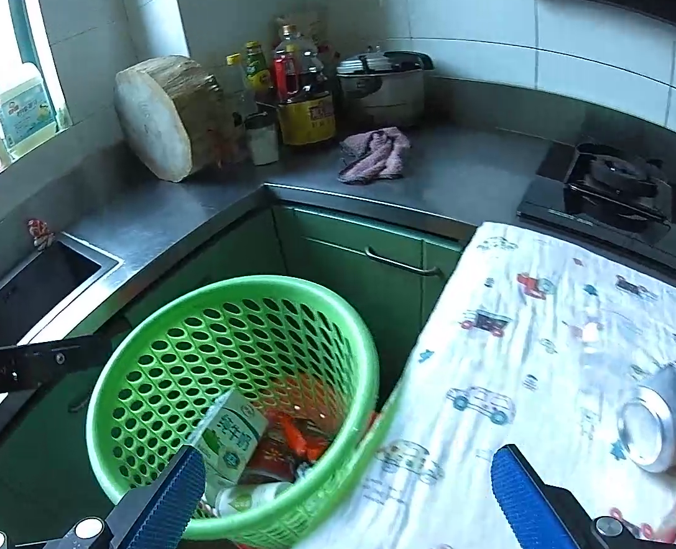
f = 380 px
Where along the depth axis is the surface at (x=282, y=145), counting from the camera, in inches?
about 34.0 inches
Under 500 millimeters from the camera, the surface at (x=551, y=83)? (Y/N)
N
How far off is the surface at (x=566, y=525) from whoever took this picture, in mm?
about 59 millimeters
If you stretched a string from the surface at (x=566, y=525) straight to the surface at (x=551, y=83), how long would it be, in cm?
about 95.0 centimeters
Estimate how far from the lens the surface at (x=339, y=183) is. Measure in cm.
about 64.5 centimeters
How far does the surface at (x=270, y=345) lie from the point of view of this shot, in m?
about 0.433 meters
